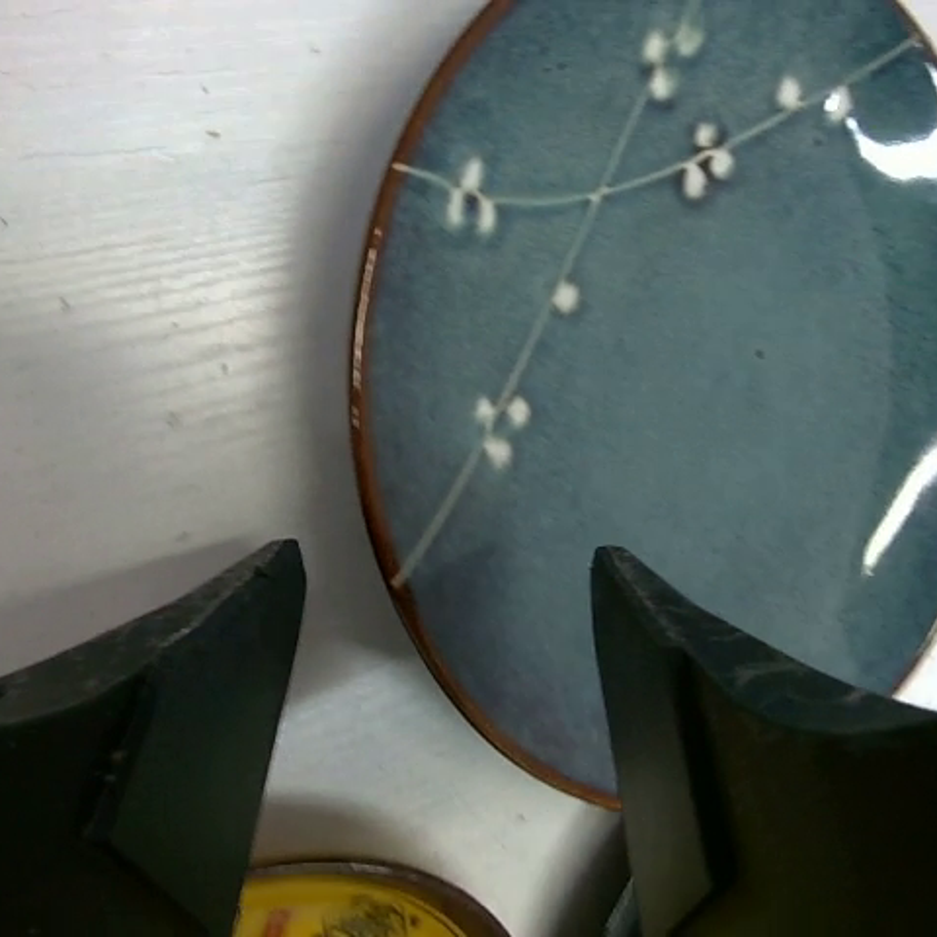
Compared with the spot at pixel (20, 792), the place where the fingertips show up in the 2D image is higher.
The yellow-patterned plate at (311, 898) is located 3.1 inches from the end effector's fingertips.
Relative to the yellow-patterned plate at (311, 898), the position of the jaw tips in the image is higher.
